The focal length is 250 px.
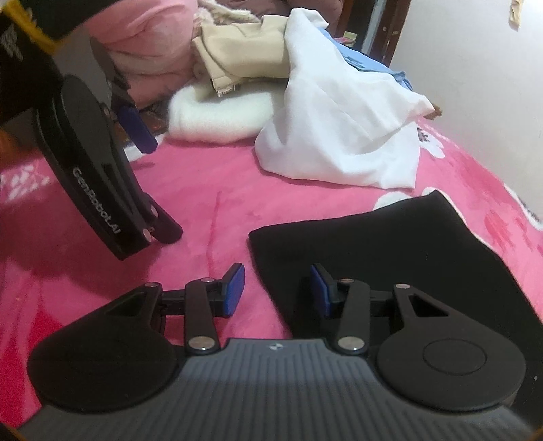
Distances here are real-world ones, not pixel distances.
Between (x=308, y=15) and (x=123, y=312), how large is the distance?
528mm

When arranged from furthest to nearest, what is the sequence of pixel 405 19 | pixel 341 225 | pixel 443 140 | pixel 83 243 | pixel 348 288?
pixel 405 19 → pixel 443 140 → pixel 341 225 → pixel 83 243 → pixel 348 288

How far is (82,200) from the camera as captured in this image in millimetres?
102

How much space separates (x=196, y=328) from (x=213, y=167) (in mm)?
221

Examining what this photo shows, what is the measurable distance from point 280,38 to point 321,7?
37.0 cm

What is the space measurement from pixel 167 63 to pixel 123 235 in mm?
291

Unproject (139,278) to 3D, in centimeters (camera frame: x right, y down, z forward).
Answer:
(-8.9, 4.0, 14.7)

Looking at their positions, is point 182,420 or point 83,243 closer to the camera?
point 182,420

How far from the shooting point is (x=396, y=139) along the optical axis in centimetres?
32.9

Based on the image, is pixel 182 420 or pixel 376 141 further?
pixel 376 141

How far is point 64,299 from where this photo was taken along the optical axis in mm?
118

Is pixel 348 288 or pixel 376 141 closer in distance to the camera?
pixel 348 288

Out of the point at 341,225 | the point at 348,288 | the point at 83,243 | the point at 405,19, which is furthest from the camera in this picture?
the point at 405,19

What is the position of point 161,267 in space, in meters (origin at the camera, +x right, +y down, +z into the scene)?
(-0.077, 0.034, 0.159)

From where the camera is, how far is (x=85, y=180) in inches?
3.87

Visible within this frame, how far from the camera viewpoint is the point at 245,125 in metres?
0.300

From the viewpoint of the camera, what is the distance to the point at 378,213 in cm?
23.3

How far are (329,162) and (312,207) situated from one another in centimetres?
5.4

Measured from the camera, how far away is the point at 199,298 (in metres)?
0.081

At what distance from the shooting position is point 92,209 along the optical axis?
107 mm

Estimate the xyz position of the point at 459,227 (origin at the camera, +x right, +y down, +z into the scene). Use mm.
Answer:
(216, 13, 247)

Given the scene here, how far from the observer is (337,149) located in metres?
0.270

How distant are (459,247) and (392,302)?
0.672 ft
